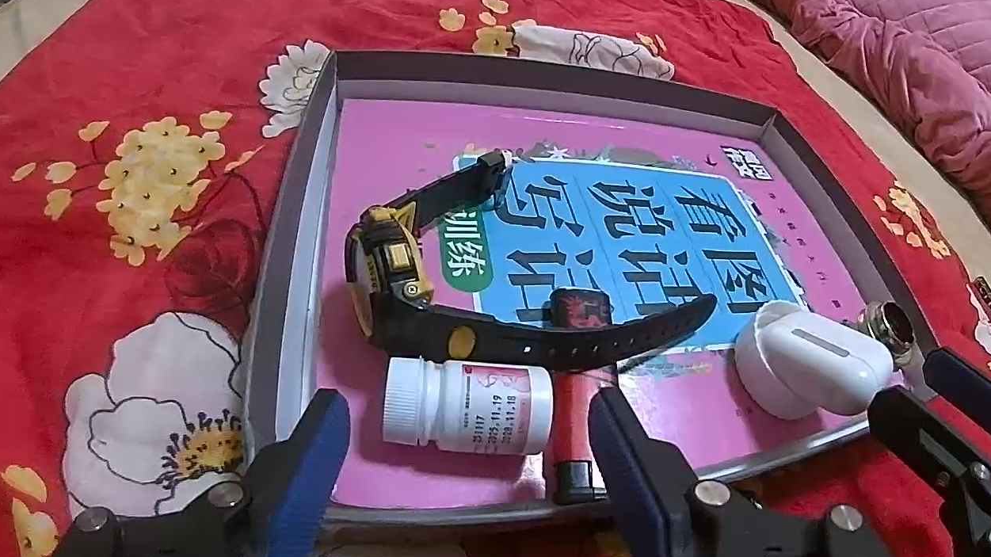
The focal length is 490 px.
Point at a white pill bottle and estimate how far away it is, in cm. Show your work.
Position in the image: (466, 406)
Edges: (382, 401), (552, 414)
Apparent span = √((552 - 382)² + (414 - 401)²) = 170 px
Physical span ≈ 4.6 cm
Depth = focal length · physical span / apparent span = 490 · 4.6 / 170 = 13.3 cm
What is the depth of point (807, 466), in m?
0.159
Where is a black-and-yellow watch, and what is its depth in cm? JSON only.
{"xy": [398, 272], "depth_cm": 13.2}
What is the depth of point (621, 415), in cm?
10.2
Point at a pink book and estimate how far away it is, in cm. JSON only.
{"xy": [398, 130], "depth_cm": 23.8}
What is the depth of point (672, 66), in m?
0.379
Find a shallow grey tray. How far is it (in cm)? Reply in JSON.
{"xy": [288, 272], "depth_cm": 15.5}
